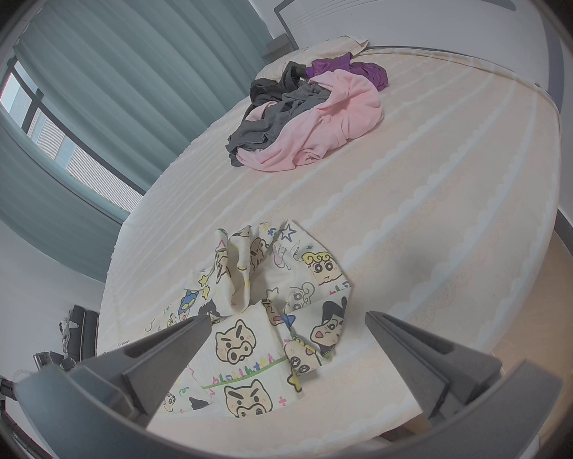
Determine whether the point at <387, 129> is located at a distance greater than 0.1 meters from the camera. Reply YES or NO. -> YES.
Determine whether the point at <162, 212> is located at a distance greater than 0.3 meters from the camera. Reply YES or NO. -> YES.
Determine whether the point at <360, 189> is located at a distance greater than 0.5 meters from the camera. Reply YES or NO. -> NO.
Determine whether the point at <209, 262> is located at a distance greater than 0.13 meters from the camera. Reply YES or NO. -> YES.
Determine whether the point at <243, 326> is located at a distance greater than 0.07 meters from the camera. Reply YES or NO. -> YES.
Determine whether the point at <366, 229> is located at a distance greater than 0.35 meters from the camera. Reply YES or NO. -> NO.
